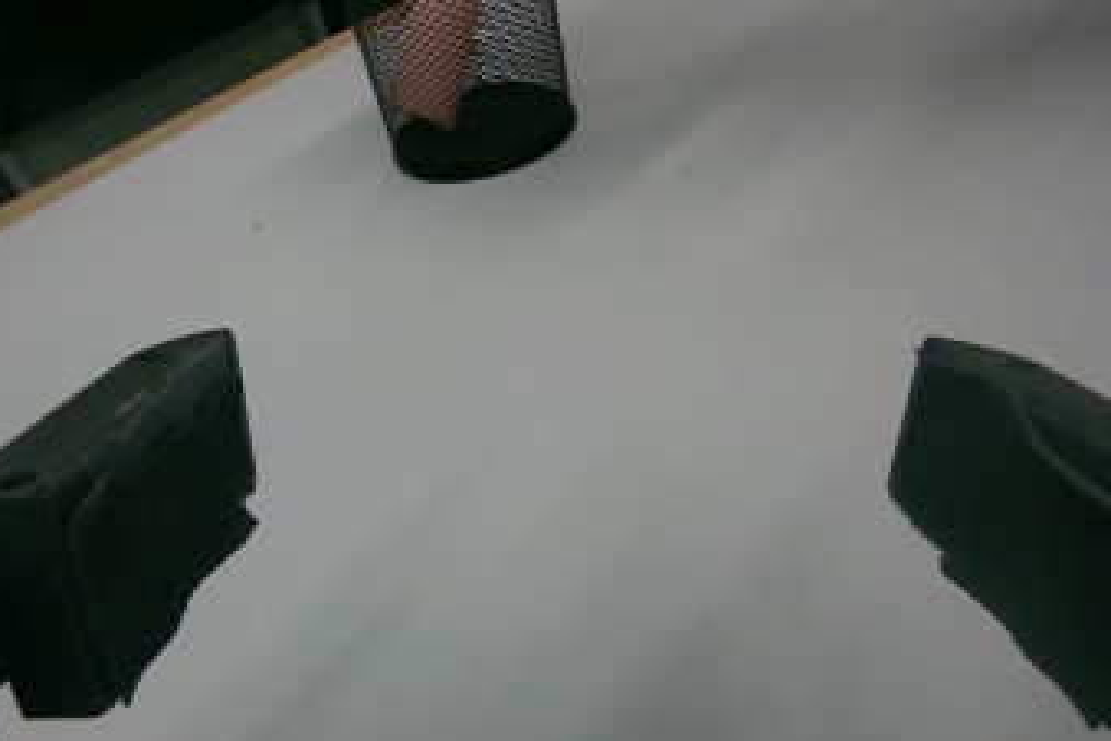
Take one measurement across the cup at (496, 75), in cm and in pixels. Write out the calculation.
True size ≈ 8.3 cm
Edges: (373, 97), (564, 63)
Size in pixels = √((564 - 373)² + (97 - 63)²) = 194 px
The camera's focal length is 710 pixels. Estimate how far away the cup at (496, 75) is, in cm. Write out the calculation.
Depth = focal length × true size / size in pixels = 710 × 8.3 / 194 = 30.4 cm
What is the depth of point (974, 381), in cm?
7.8
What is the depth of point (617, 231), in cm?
24.8
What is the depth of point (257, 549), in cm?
17.8
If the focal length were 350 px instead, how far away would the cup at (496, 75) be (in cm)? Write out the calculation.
Depth = focal length × true size / size in pixels = 350 × 8.3 / 194 = 15.0 cm
